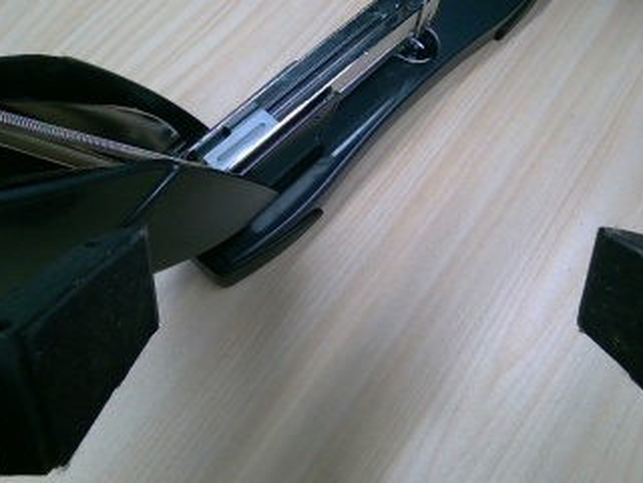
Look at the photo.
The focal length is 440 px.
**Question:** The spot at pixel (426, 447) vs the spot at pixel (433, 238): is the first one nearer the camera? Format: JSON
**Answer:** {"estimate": true}

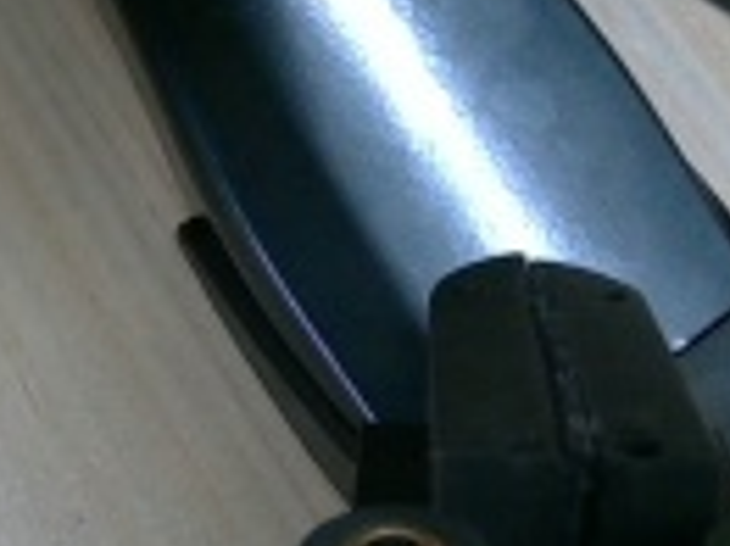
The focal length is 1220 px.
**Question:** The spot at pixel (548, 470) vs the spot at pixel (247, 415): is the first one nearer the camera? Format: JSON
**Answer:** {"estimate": true}

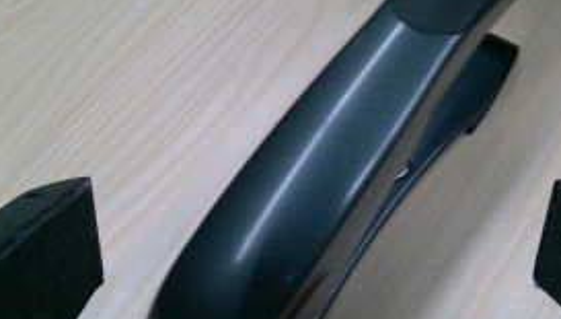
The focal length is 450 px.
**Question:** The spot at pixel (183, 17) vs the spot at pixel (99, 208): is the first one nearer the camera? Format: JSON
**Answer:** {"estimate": false}

